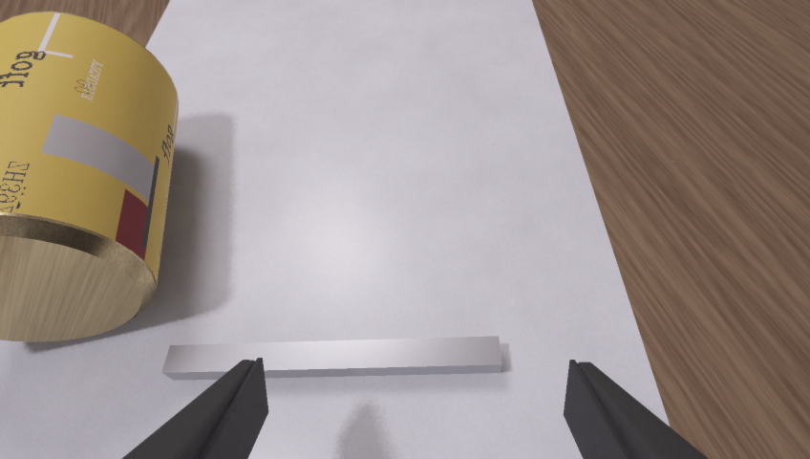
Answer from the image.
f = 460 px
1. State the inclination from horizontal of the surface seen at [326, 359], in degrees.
0°.
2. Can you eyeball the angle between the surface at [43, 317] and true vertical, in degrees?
0°.
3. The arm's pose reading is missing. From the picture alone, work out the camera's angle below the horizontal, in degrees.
55°.
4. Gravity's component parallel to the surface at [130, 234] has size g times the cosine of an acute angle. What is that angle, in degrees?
12°.
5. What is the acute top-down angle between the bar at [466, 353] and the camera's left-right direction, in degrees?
0°.
